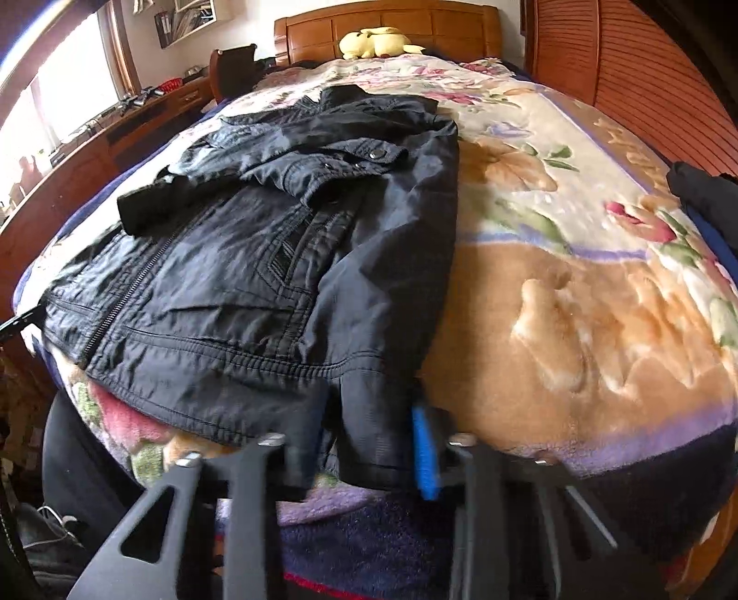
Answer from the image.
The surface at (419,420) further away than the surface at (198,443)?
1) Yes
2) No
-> 2
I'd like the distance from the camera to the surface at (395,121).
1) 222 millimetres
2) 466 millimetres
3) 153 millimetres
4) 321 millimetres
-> 4
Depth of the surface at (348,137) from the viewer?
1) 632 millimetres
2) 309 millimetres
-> 2
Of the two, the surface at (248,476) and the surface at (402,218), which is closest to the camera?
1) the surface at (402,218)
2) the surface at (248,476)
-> 2
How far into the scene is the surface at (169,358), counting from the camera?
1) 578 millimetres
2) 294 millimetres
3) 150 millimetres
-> 3
